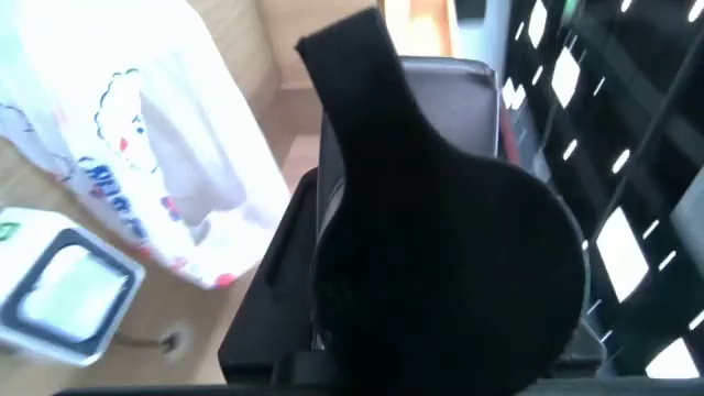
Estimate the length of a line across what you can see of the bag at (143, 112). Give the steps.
True size ≈ 20.4 cm
Edge pixels: (75, 193), (209, 36)
Apparent size = √((209 - 75)² + (193 - 36)²) = 206 px
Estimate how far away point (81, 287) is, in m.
0.308
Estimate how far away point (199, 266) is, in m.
0.412
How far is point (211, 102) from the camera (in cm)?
42.4
